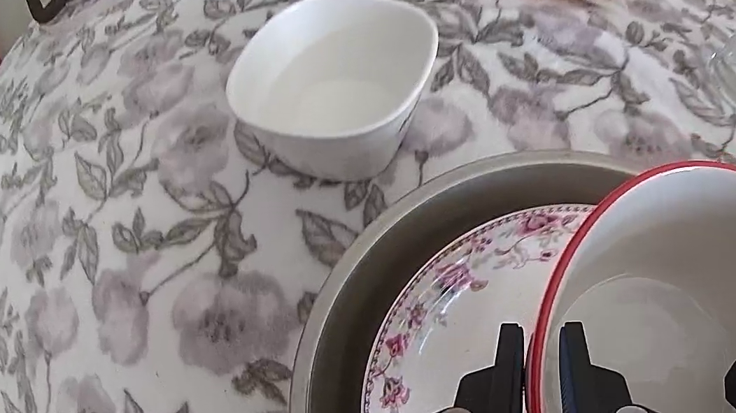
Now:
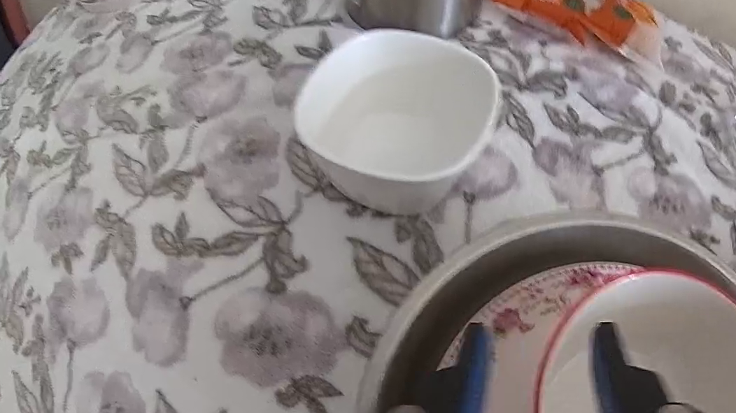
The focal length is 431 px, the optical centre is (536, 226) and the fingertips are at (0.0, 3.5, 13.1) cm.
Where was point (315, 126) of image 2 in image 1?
[251, 100]
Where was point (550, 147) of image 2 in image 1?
[508, 96]
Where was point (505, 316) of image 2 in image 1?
[452, 274]
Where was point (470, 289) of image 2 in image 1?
[410, 246]
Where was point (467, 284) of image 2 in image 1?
[406, 241]
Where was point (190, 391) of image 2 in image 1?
[154, 387]
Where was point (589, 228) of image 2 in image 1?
[541, 168]
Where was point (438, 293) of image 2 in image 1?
[373, 252]
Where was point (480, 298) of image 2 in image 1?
[423, 256]
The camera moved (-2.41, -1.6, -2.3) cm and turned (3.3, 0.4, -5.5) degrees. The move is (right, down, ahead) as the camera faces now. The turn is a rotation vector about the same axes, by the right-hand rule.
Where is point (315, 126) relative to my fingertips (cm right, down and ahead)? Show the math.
In image 1: (251, 100)
Lens distortion: too large to triangulate
Estimated depth ≈ 21.8 cm
Right of the camera ≈ -12.6 cm
Down from the camera ≈ -5.7 cm
From the fingertips = (right, down, depth) - fingertips = (-12.6, -5.7, 21.8) - (0.0, 3.5, 13.1) = (-12.6, -9.2, 8.7) cm
Between the fingers? no
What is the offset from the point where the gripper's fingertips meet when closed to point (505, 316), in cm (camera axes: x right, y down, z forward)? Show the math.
In image 1: (452, 274)
Lens distortion: small
Corrected for the turn = (452, 274) rotated by (-3.3, -0.4, 5.5) degrees = (443, 291)
Disparity in x = 443 - 505 = -62 px
Pixels from centre = 443 - 536 = -93 px
Depth = (focal length · move right - pixels from centre · move ahead) / disparity = (431 · (-2.41) - (-93) · (-2.3)) / (-62) = (-1038.71 - 213.9) / (-62) = -1252.61 / (-62) = 20.2 cm
Right of the camera = (x - centre x) · depth / focal length = (505 - 536) · 20.2 / 431 = -1.5 cm
Down from the camera = (y - centre y) · depth / focal length = (316 - 226) · 20.2 / 431 = 4.2 cm
From the fingertips = (right, down, depth) - fingertips = (-1.5, 4.2, 20.2) - (0.0, 3.5, 13.1) = (-1.5, 0.7, 7.1) cm
Between the fingers? no
